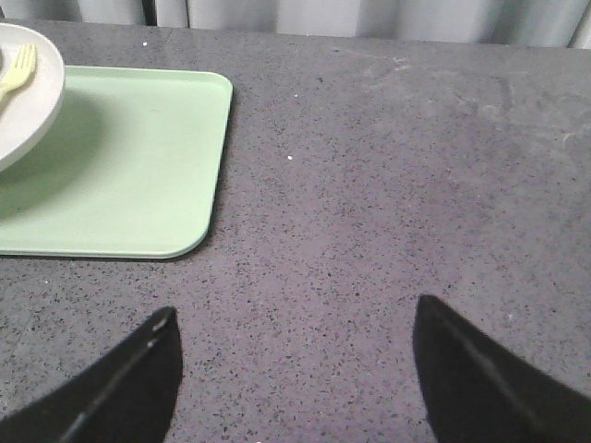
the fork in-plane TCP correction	Left by 0.255m and up by 0.047m.
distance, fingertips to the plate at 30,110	0.398m.
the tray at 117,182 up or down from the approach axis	Down.
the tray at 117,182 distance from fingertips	0.347m.
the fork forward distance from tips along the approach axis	0.345m.
